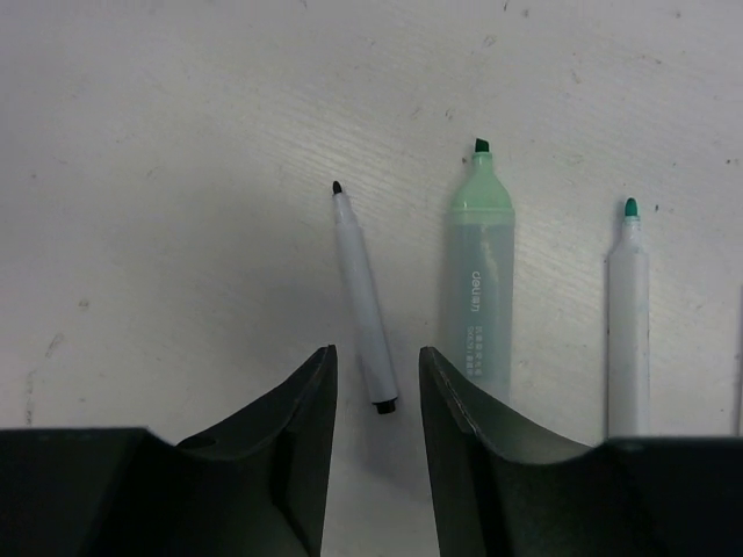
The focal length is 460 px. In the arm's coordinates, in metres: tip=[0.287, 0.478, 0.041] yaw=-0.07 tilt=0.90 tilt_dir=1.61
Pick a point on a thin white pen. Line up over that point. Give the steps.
Thin white pen: pixel (375, 359)
Spot straight below the gripper: (385, 334)
Error right in the picture ≈ -0.003 m
Error up in the picture ≈ -0.009 m
Picture right, in the arm's axes = (cos(yaw), sin(yaw)) = (cos(-0.07), sin(-0.07)) = (0.998, -0.070)
Picture up, in the arm's axes = (-sin(yaw), cos(yaw)) = (0.070, 0.998)
Move = error right × picture right + error up × picture up = -0.003 × (0.998, -0.070) + (-0.009) × (0.070, 0.998) = (-0.004, -0.009) m
Goal = tip + move = (0.287, 0.478) + (-0.004, -0.009) = (0.283, 0.469) m
Length of the move = √((-0.004)² + (-0.009)²) = 0.010 m
Lined up before moving (within 0.02 m)? 0.010 < 0.02, so yes
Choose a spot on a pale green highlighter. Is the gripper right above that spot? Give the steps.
Pale green highlighter: pixel (478, 296)
Spot straight below the gripper: (385, 334)
Error right in the picture ≈ 0.034 m
Error up in the picture ≈ 0.014 m
Picture right, in the arm's axes = (cos(yaw), sin(yaw)) = (cos(-0.07), sin(-0.07)) = (0.998, -0.070)
Picture up, in the arm's axes = (-sin(yaw), cos(yaw)) = (0.070, 0.998)
Move = error right × picture right + error up × picture up = 0.034 × (0.998, -0.070) + 0.014 × (0.070, 0.998) = (0.035, 0.012) m
Goal = tip + move = (0.287, 0.478) + (0.035, 0.012) = (0.322, 0.490) m
Length of the move = √(0.035² + 0.012²) = 0.037 m
Lined up (within 0.02 m)? 0.037 ≥ 0.02, so no
